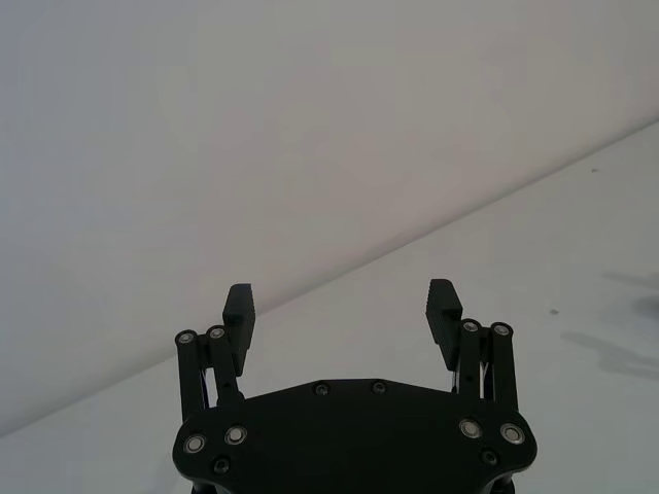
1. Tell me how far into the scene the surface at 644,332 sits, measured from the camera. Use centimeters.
~29.4 centimeters
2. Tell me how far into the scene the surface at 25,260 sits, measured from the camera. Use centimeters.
~30.0 centimeters
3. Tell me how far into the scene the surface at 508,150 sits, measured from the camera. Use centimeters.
~53.1 centimeters
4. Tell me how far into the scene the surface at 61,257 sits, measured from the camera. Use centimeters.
~31.1 centimeters
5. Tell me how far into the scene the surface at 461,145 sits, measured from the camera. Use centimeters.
~48.4 centimeters
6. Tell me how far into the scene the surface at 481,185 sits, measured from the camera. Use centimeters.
~52.7 centimeters
